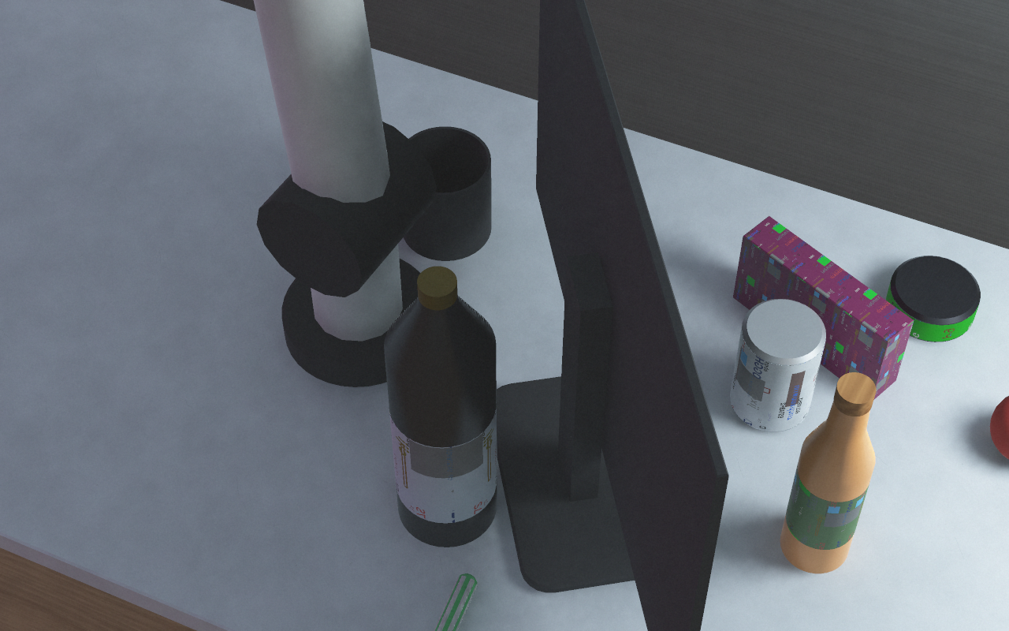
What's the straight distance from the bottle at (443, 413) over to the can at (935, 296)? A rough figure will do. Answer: Around 0.5 m.
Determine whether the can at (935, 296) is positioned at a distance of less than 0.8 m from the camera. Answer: No.
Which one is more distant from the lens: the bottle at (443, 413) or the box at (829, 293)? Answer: The box.
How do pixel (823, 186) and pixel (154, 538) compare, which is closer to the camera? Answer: Pixel (154, 538).
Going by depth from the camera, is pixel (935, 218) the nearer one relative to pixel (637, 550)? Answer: No.
